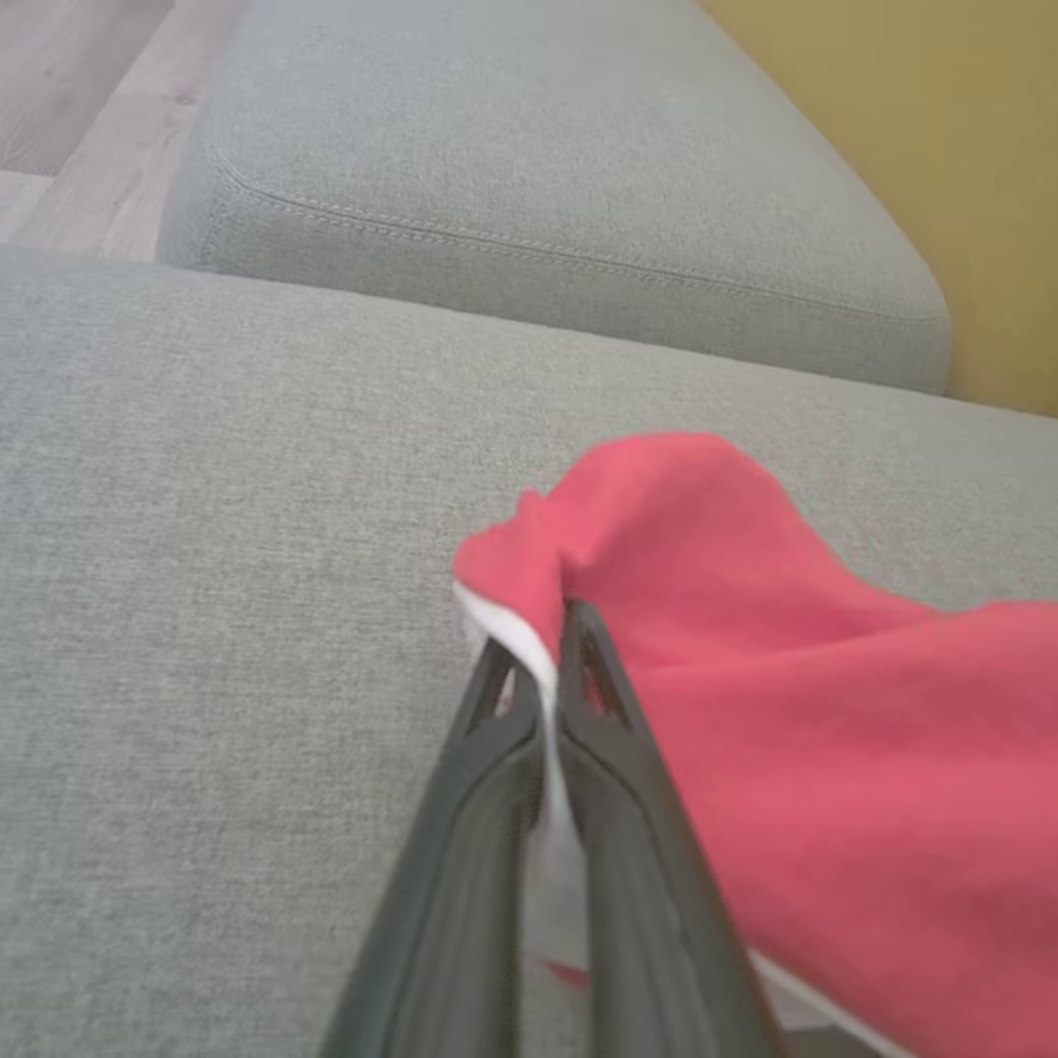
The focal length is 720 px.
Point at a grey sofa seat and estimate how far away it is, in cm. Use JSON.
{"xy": [523, 159], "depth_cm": 44.1}
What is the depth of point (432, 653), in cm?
17.3
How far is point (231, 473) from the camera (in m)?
0.197
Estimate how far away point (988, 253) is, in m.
0.562
